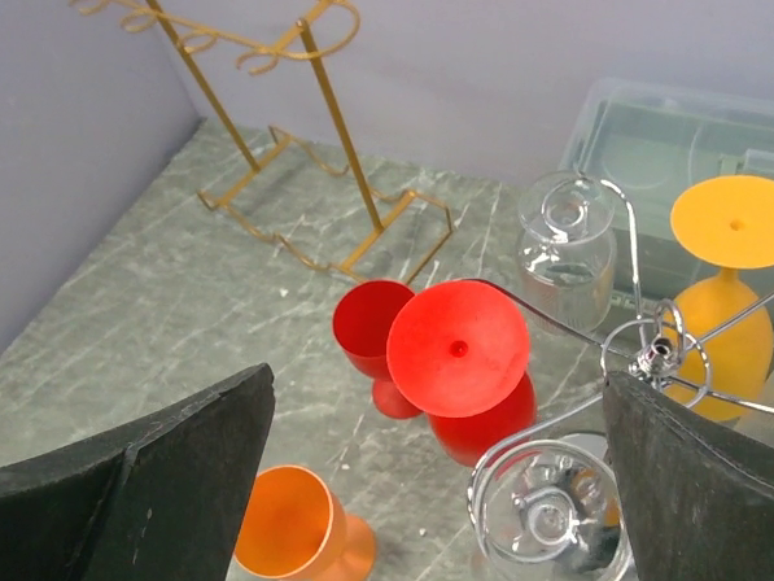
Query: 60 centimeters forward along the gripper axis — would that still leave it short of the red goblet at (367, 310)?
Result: no
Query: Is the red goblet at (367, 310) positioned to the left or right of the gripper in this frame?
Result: left
